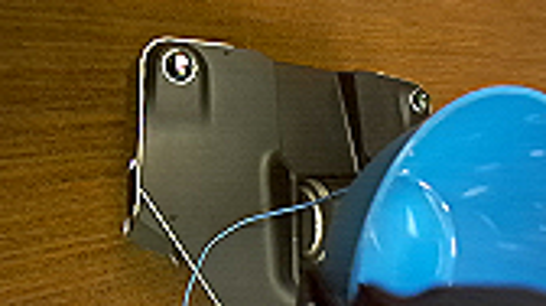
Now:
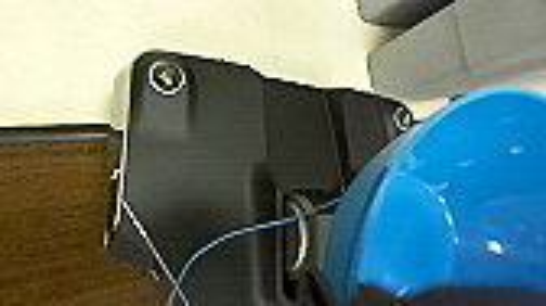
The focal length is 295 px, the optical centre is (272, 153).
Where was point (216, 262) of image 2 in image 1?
[232, 248]
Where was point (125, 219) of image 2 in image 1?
[144, 209]
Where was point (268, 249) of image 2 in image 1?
[283, 234]
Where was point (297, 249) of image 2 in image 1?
[313, 233]
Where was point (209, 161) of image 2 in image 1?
[223, 149]
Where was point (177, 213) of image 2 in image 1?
[194, 201]
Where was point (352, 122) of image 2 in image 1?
[366, 106]
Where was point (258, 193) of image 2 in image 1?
[272, 180]
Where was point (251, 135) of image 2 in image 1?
[264, 122]
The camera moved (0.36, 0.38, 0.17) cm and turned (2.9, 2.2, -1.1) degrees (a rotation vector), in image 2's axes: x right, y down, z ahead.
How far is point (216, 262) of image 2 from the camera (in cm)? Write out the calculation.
Same point in image 1: (232, 248)
Lens distortion: small
Without the rotation = (232, 248) rotated by (-2.9, -2.2, 1.1) degrees = (218, 264)
Shift in x = 218 - 216 = 2 px, too small to triangulate
Estimated depth ~ 42.0 cm
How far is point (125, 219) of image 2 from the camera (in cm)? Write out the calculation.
Same point in image 1: (144, 209)
Lens distortion: small
Without the rotation = (144, 209) rotated by (-2.9, -2.2, 1.1) degrees = (128, 223)
Shift in y = 223 - 219 = 4 px, too small to triangulate
Estimated depth ~ 39.3 cm
